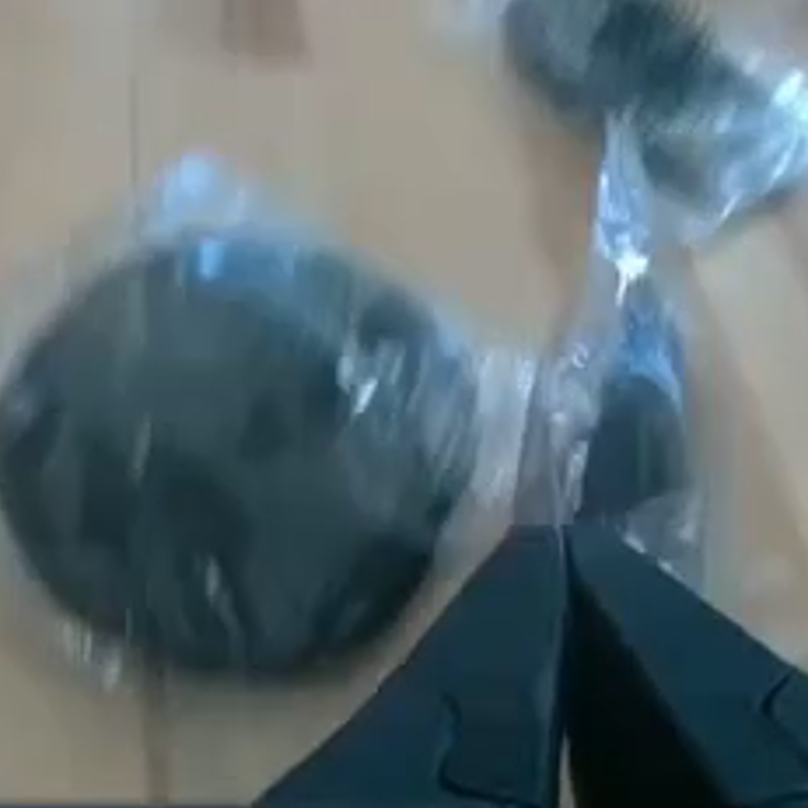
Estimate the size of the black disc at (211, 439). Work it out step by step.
True span ≈ 7.5 cm
Edge pixels: (26, 355), (437, 542)
Span in pixels = √((437 - 26)² + (542 - 355)²) = 452 px
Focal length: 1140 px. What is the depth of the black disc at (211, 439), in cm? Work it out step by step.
Distance from the camera = focal length × true span / span in pixels = 1140 × 7.5 / 452 = 18.9 cm
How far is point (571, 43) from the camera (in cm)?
31.5
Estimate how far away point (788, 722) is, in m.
0.07
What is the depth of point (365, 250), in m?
0.24
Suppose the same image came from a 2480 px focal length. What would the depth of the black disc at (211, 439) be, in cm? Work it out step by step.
Distance from the camera = focal length × true span / span in pixels = 2480 × 7.5 / 452 = 41.2 cm
